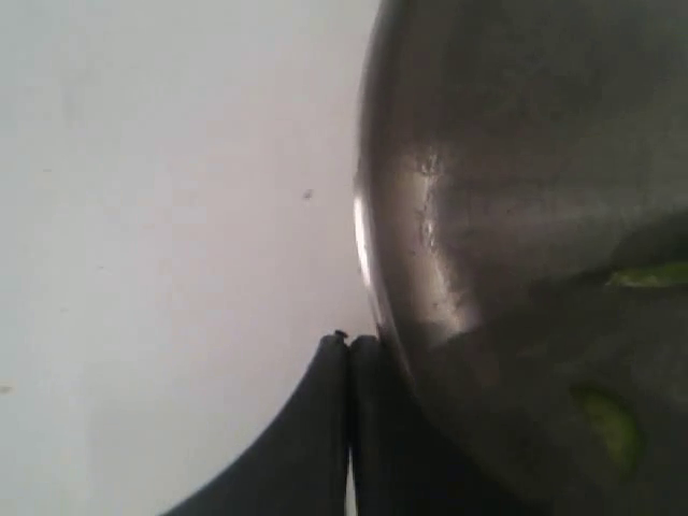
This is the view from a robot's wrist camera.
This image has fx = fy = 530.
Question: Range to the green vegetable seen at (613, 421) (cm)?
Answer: The green vegetable seen at (613, 421) sits about 13.0 centimeters away.

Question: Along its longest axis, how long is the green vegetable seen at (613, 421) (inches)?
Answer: Probably 0.8 inches.

